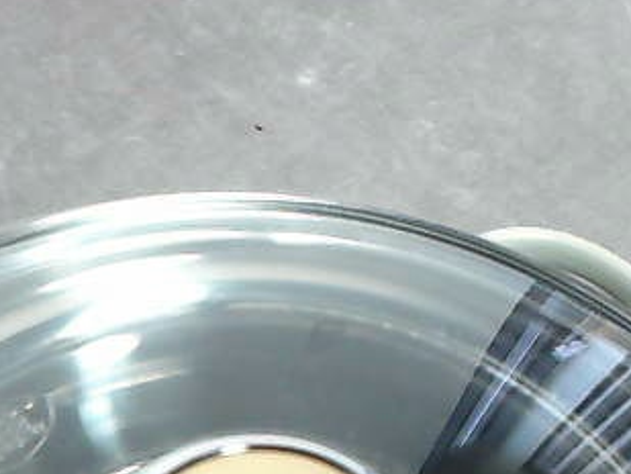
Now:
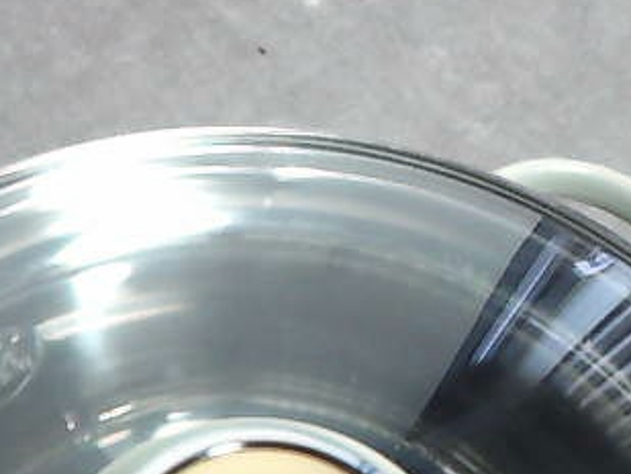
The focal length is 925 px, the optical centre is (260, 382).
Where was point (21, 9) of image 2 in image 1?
[33, 96]
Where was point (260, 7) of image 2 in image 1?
[256, 87]
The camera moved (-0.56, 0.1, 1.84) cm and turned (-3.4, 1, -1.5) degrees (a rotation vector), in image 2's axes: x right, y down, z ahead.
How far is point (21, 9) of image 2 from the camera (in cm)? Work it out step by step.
Match in image 1: (33, 96)
Lens distortion: small
Without the rotation = (33, 96) rotated by (3.4, -1, 1.5) degrees = (19, 27)
Disparity in y = 27 − 9 = 18 px
Pixels from centre = 27 − 382 = -355 px
Depth = (focal length × move down − pixels from centre × move ahead) ÷ disparity = (925 × 0.1 − (-355) × 1.84) ÷ 18 = (92.5 − (-653.2)) ÷ 18 = 745.7 ÷ 18 = 41.4 cm
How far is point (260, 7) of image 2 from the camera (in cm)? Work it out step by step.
Match in image 1: (256, 87)
Lens distortion: small
Without the rotation = (256, 87) rotated by (3.4, -1, 1.5) degrees = (248, 25)
Disparity in y = 25 − 7 = 18 px
Pixels from centre = 25 − 382 = -357 px
Depth = (focal length × move down − pixels from centre × move ahead) ÷ disparity = (925 × 0.1 − (-357) × 1.84) ÷ 18 = (92.5 − (-656.88)) ÷ 18 = 749.38 ÷ 18 = 41.6 cm
